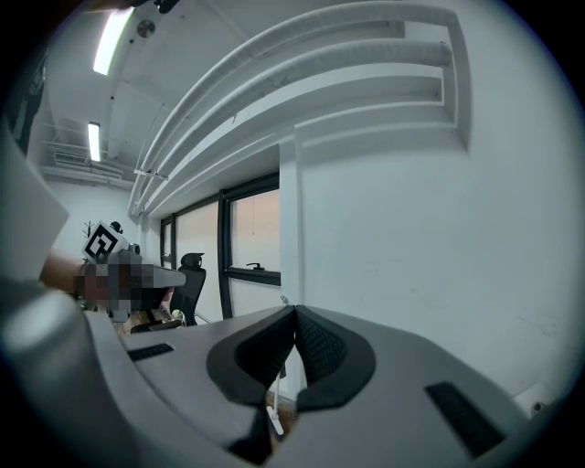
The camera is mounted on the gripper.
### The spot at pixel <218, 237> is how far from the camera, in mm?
1377

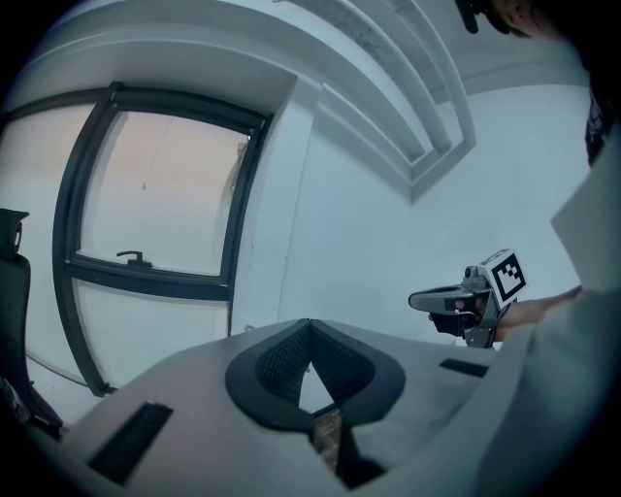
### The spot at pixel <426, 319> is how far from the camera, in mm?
756

